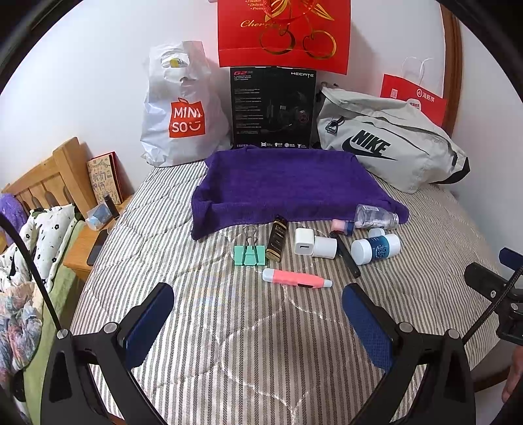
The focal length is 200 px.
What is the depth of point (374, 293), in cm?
22.2
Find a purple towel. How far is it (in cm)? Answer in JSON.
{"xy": [288, 183], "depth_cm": 39.5}
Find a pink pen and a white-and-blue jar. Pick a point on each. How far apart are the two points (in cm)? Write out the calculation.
Pink pen: at (296, 279), depth ≈ 23.8 cm
White-and-blue jar: at (376, 249), depth ≈ 24.0 cm
Gap across the image ≈ 11.9 cm
Depth gap = 24.0 - 23.8 = 0.2 cm
Distance = sqrt(gap across the image^2 + depth gap^2) = sqrt(11.9^2 + 0.2^2) = 11.9 cm
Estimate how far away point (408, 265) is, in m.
0.250
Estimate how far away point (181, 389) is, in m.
0.149
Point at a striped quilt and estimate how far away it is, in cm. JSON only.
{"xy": [229, 327], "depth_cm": 20.5}
